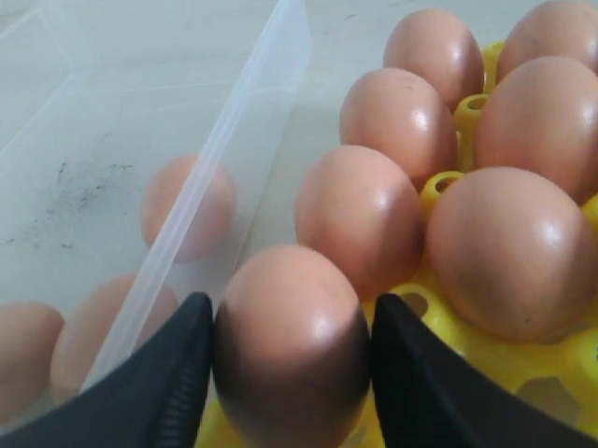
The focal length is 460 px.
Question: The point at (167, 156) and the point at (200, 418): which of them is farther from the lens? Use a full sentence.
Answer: Of the pair the point at (167, 156) and the point at (200, 418), the one farther out is the point at (167, 156).

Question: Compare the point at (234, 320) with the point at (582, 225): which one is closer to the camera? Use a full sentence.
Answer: Comparing the point at (234, 320) and the point at (582, 225), the smaller distance from the camera belongs to the point at (234, 320).

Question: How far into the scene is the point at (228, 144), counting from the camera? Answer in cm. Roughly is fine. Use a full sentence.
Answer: The estimated depth of the point at (228, 144) from the camera is 21 cm.

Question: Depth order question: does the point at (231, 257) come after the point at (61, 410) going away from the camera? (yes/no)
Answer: yes

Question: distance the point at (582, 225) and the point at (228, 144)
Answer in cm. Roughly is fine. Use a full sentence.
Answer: Taking depth into account, the point at (582, 225) and the point at (228, 144) are 14 cm apart.

